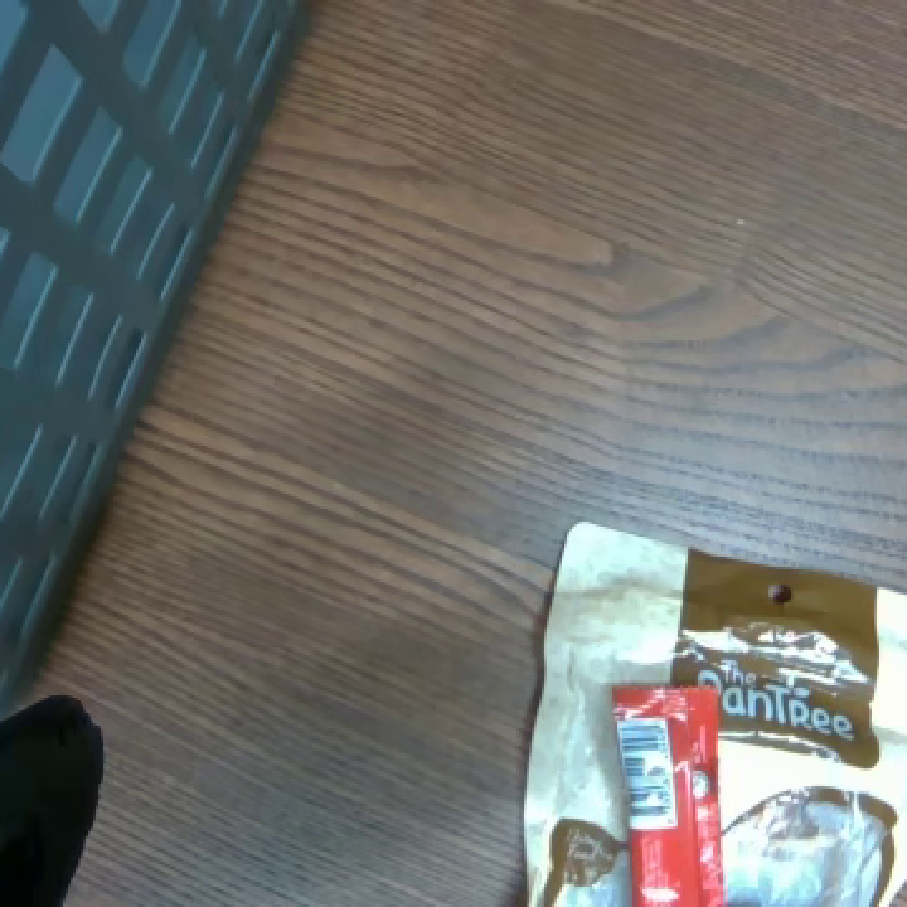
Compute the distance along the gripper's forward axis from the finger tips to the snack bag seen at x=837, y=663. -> roughly 0.147 metres
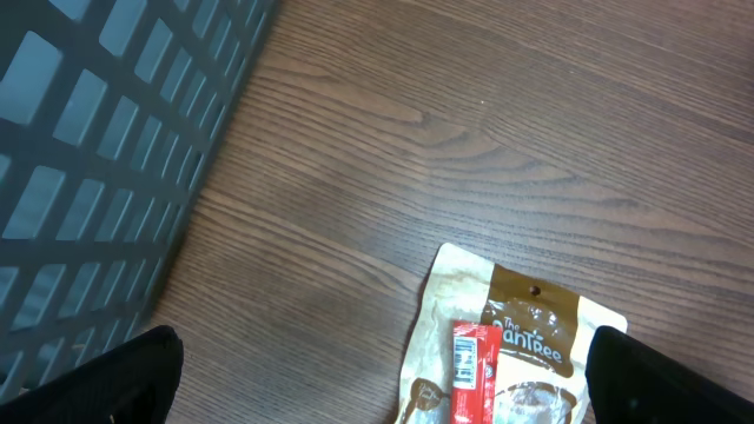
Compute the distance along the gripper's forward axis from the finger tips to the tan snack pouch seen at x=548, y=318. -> roughly 0.145 metres
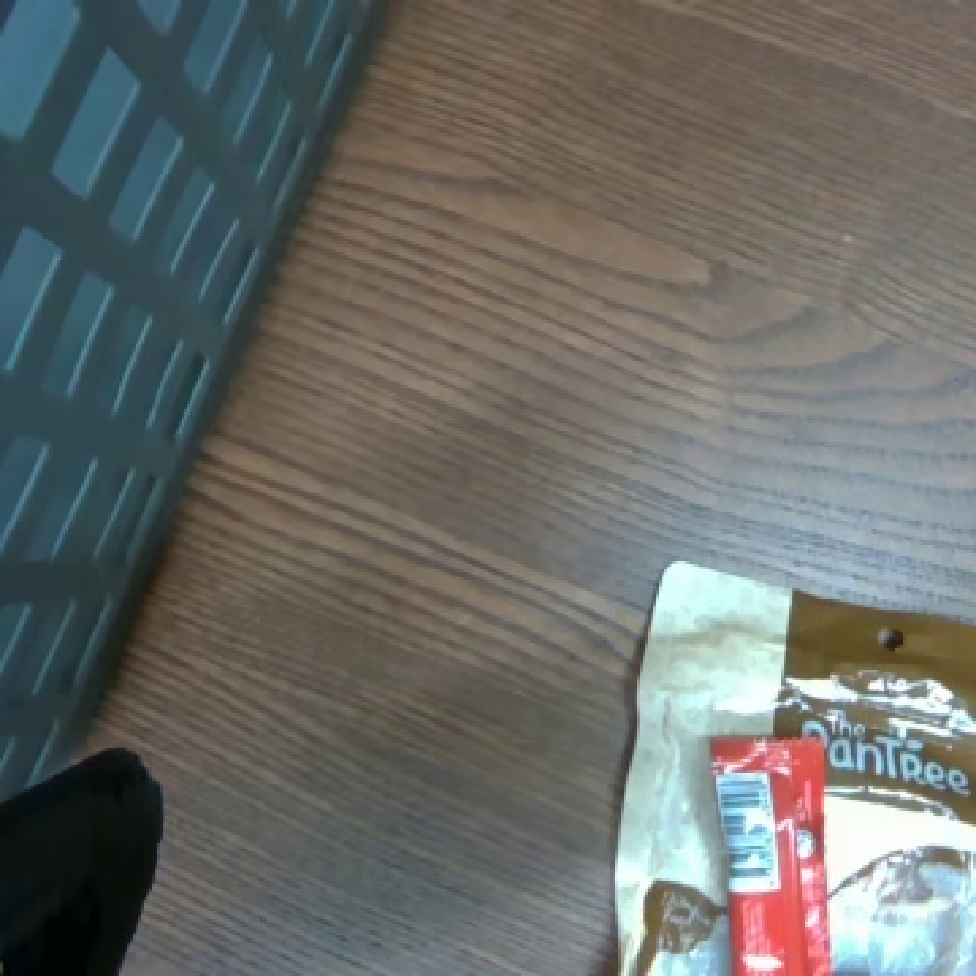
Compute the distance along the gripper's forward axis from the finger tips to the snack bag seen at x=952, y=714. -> roughly 0.147 metres
